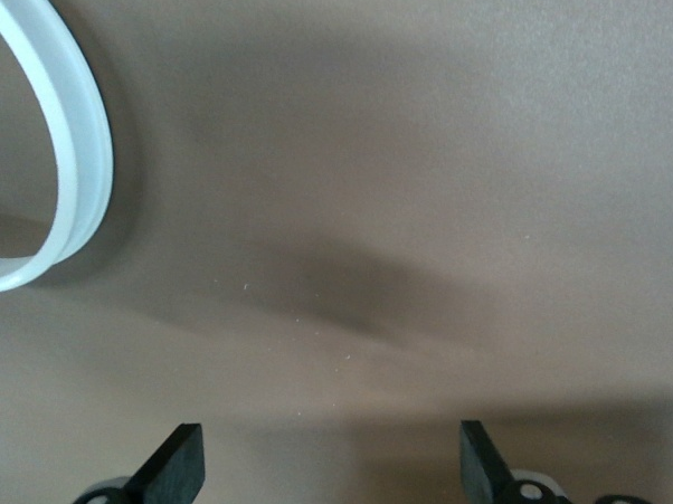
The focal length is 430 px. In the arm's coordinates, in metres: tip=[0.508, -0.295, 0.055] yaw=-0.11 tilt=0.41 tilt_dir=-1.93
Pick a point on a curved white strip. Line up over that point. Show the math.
Curved white strip: pixel (34, 30)
Where the gripper would land: (353, 333)
Gap right in the picture: about -0.111 m
Gap up in the picture: about 0.137 m
Picture right, in the arm's axes = (cos(yaw), sin(yaw)) = (cos(-0.11), sin(-0.11)) = (0.994, -0.110)
Picture up, in the arm's axes = (-sin(yaw), cos(yaw)) = (0.110, 0.994)
Move = gap right * picture right + gap up * picture up = -0.111 * (0.994, -0.110) + 0.137 * (0.110, 0.994) = (-0.095, 0.148) m
New position = tip + move = (0.508, -0.295) + (-0.095, 0.148) = (0.413, -0.147) m
Length of the move = sqrt((-0.095)^2 + 0.148^2) = 0.176 m
Lined up already (within 0.02 m)? 0.176 >= 0.02, so no
